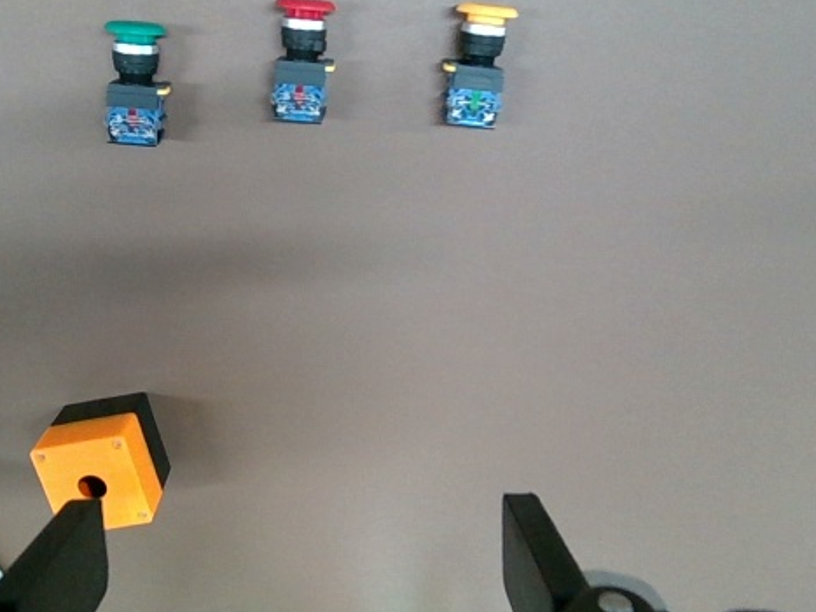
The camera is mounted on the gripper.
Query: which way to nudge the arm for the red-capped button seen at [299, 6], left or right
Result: Left
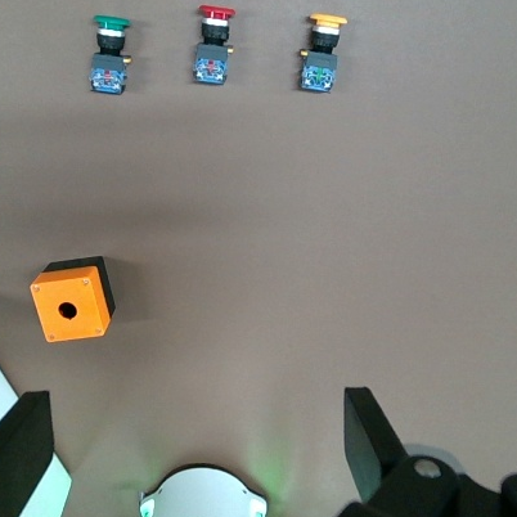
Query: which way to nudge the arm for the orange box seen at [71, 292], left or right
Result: Left
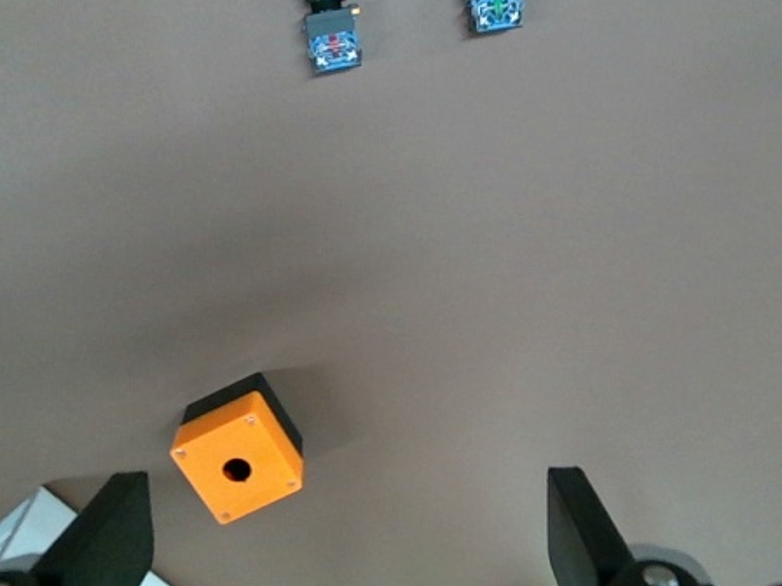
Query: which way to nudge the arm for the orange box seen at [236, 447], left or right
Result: Left
